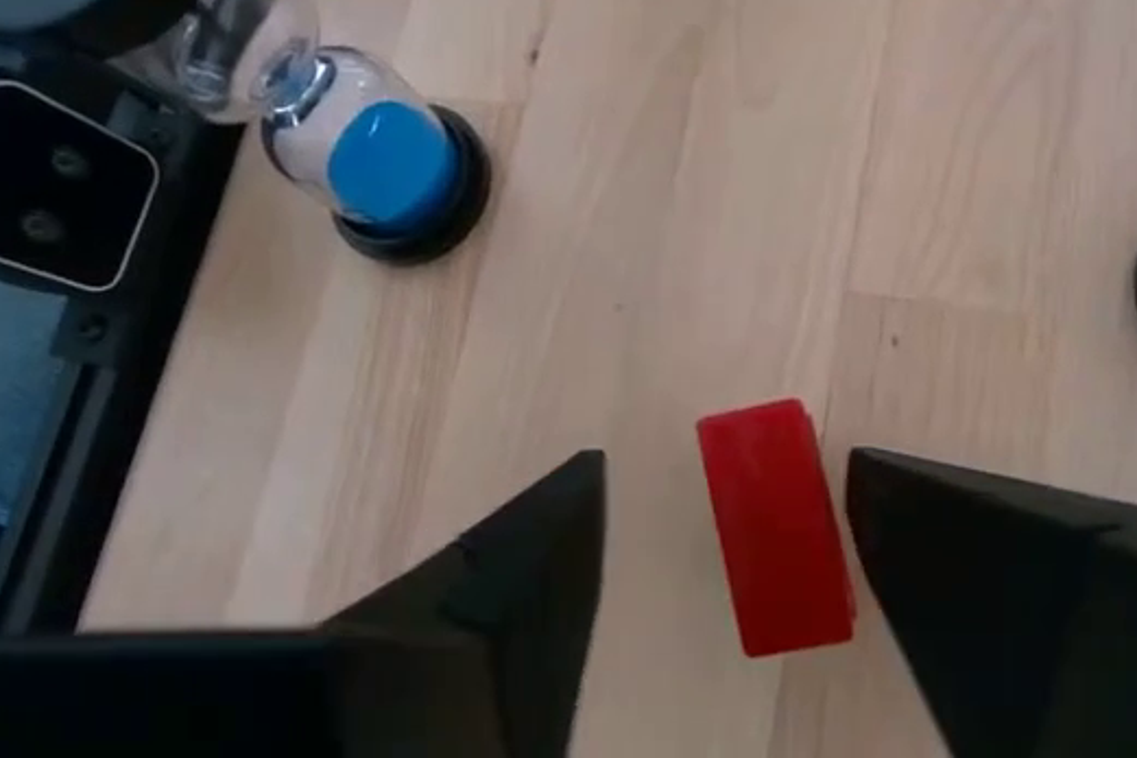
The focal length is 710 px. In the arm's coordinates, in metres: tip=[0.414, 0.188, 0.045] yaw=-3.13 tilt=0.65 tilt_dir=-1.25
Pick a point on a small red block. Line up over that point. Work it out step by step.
Small red block: pixel (775, 525)
Spot straight below the gripper: (737, 482)
Gap right in the picture ≈ 0.006 m
Gap up in the picture ≈ -0.007 m
Picture right, in the arm's axes = (cos(yaw), sin(yaw)) = (cos(-3.13), sin(-3.13)) = (-1.000, -0.012)
Picture up, in the arm's axes = (-sin(yaw), cos(yaw)) = (0.012, -1.000)
Move = gap right * picture right + gap up * picture up = 0.006 * (-1.000, -0.012) + (-0.007) * (0.012, -1.000) = (-0.006, 0.007) m
New position = tip + move = (0.414, 0.188) + (-0.006, 0.007) = (0.408, 0.195) m
Distance to move = sqrt((-0.006)^2 + 0.007^2) = 0.009 m
Lined up already (within 0.02 m)? 0.009 < 0.02, so yes
